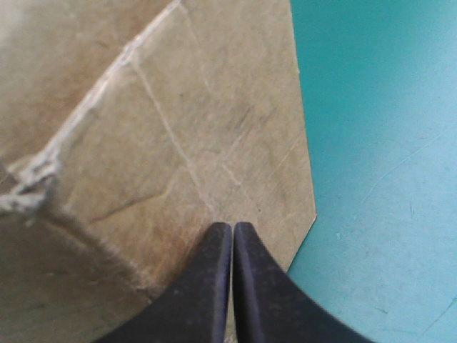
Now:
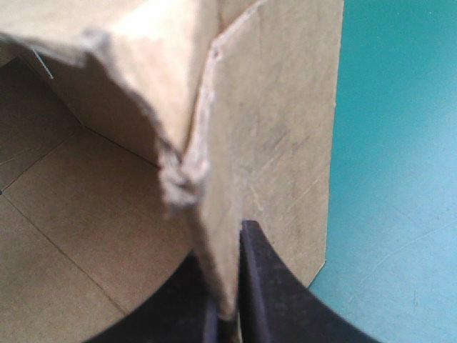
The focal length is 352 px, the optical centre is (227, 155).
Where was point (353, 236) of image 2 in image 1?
[349, 166]
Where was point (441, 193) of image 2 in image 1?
[423, 116]
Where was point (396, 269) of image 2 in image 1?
[391, 186]
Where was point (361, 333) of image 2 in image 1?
on the gripper
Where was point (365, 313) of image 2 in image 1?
[368, 227]
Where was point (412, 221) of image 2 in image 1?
[400, 144]
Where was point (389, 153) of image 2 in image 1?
[372, 90]
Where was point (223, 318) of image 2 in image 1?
moved
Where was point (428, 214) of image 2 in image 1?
[413, 135]
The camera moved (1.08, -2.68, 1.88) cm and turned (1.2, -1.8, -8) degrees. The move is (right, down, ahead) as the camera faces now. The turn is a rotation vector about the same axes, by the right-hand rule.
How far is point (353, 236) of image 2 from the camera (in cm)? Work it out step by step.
In image 1: (349, 166)
Lens distortion: small
With the camera's turn undone = (349, 166) rotated by (-1.2, 1.8, 8) degrees = (358, 191)
Shift in y = 191 - 236 = -45 px
Pixels from centre = 191 - 155 = 36 px
Depth = (focal length × move down - pixels from centre × move ahead) / shift = (352 × (-2.68) - 36 × 1.88) / (-45) = (-943.36 - 67.68) / (-45) = -1011.04 / (-45) = 22.5 cm
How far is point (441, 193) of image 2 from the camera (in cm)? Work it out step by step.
In image 1: (423, 116)
Lens distortion: small
With the camera's turn undone = (423, 116) rotated by (-1.2, 1.8, 8) degrees = (441, 152)
Shift in y = 152 - 193 = -41 px
Pixels from centre = 152 - 155 = -3 px
Depth = (focal length × move down - pixels from centre × move ahead) / shift = (352 × (-2.68) - (-3) × 1.88) / (-41) = (-943.36 - (-5.64)) / (-41) = -937.72 / (-41) = 22.9 cm
